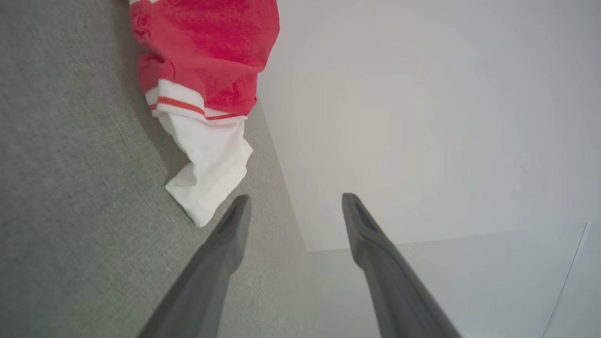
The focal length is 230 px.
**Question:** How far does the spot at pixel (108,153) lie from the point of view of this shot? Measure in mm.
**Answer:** around 134 mm

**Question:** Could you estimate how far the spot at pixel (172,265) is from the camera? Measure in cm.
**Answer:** around 16.2 cm

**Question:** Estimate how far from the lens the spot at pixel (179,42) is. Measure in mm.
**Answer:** around 164 mm

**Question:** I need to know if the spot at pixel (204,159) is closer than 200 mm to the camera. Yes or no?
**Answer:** yes

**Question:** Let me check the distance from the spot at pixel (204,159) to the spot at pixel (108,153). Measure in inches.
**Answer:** around 2.2 in

